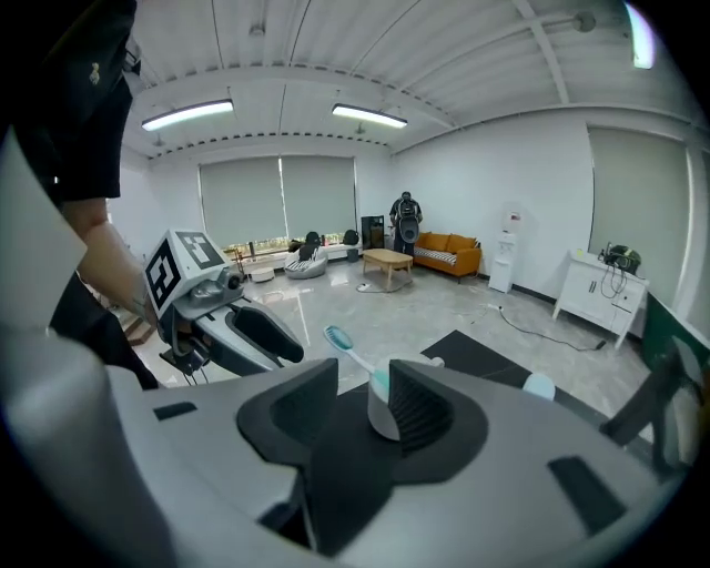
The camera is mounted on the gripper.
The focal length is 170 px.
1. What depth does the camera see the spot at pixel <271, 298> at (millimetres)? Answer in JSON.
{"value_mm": 2267}
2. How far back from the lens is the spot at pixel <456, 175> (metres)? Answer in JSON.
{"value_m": 2.493}
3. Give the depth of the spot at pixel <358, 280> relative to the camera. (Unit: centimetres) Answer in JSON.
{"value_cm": 277.7}
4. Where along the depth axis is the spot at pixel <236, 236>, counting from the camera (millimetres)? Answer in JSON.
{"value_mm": 3127}
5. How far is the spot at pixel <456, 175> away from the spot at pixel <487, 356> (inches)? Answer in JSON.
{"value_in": 131.4}
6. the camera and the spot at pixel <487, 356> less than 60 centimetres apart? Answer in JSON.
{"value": true}
